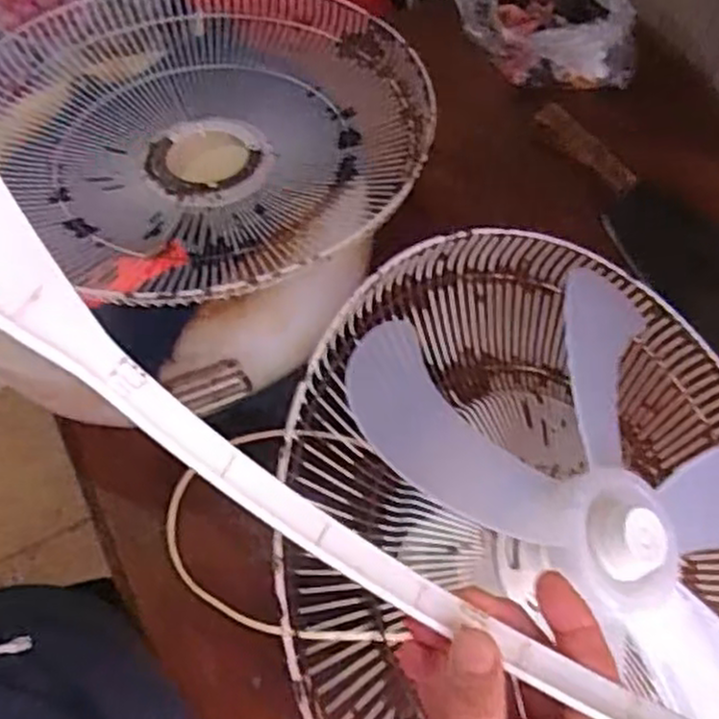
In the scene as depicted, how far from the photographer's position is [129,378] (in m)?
0.273

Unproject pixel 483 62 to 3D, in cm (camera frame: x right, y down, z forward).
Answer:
(15.2, -36.2, 89.2)

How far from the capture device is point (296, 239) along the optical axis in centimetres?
66.8

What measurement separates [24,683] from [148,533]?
269 millimetres

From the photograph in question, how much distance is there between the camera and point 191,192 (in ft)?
2.352

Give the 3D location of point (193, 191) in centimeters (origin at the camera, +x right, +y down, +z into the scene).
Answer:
(-15.4, -15.8, 71.7)

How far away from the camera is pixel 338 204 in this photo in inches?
27.45

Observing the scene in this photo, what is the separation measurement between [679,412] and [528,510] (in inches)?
8.89

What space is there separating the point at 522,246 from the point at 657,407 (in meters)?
0.180

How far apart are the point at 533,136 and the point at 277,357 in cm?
37.8

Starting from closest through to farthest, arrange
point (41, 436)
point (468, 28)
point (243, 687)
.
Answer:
point (243, 687)
point (468, 28)
point (41, 436)

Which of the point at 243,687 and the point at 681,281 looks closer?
the point at 243,687

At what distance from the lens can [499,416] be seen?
0.521 metres

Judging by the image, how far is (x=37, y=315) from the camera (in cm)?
25.0

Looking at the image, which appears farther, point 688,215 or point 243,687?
point 688,215

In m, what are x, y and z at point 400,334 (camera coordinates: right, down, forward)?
(0.025, -0.015, 0.453)

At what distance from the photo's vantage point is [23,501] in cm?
149.0

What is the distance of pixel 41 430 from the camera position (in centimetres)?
154.8

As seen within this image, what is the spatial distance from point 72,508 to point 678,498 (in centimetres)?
126.2

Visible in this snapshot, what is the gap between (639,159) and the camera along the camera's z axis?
0.863m

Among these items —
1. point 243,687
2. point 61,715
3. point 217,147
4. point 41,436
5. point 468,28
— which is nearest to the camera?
point 61,715

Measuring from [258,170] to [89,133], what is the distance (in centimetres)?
18.5

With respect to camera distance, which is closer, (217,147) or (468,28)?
(217,147)
